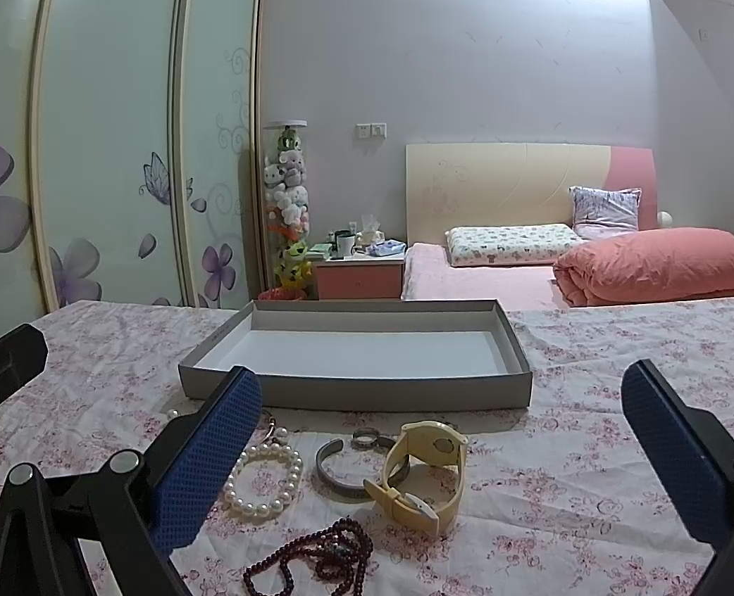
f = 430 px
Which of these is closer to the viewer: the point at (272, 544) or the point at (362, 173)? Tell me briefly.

The point at (272, 544), it seems.

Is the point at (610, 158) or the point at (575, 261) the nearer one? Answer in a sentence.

I'd say the point at (575, 261).

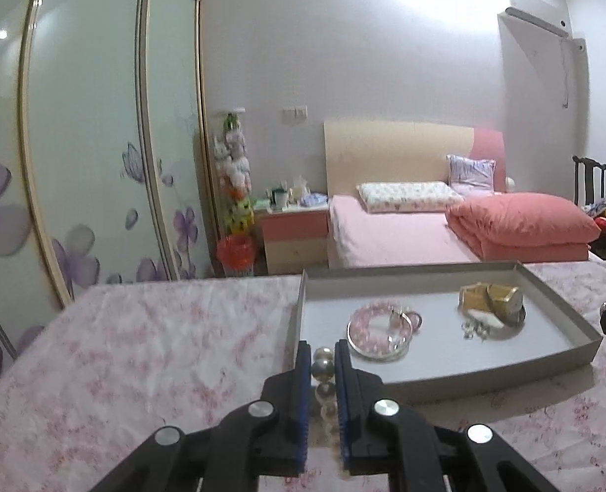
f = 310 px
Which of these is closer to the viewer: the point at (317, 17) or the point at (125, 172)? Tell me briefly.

The point at (125, 172), it seems.

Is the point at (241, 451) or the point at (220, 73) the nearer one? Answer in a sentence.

I'd say the point at (241, 451).

